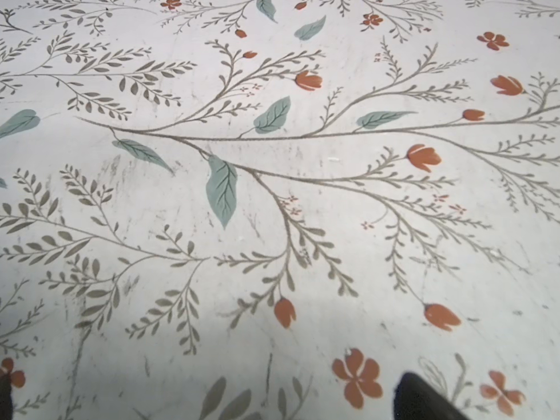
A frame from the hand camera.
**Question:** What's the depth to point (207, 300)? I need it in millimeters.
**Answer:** About 154 millimeters from the camera.

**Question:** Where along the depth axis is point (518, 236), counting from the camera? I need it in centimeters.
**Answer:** Depth: 18.4 centimeters.

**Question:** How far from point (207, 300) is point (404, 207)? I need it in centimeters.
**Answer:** approx 9.5 centimeters

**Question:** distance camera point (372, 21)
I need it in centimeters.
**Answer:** Its depth is about 26.3 centimeters.

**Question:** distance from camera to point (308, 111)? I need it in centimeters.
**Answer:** 21.5 centimeters.

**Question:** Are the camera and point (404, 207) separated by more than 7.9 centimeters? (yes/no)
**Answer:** Yes

